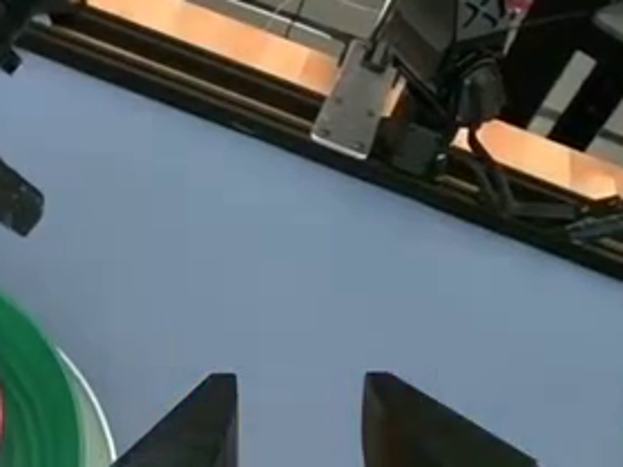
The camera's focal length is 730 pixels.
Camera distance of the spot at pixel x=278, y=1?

Looks like 93.8 in.

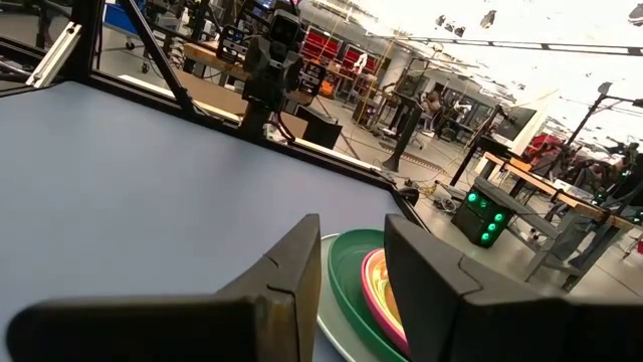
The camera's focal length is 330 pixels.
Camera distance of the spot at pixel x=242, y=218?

Looks like 17.1 in.

